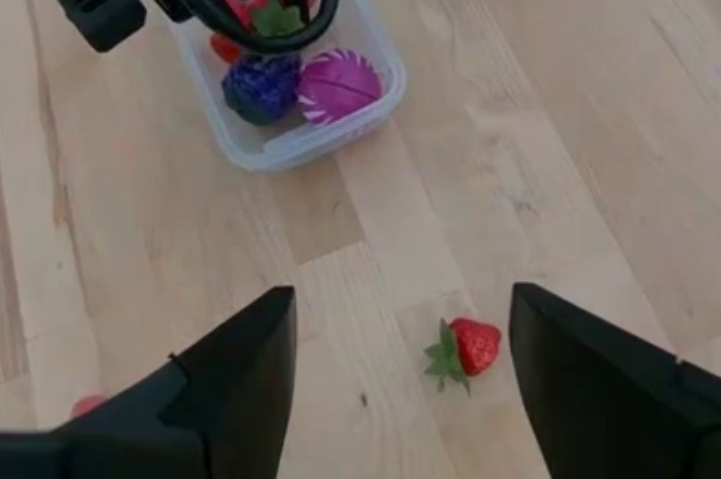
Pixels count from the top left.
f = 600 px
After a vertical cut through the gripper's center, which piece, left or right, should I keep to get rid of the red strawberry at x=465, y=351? left
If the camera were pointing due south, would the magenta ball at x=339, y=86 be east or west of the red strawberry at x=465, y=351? east
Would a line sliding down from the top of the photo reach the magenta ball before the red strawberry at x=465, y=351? yes
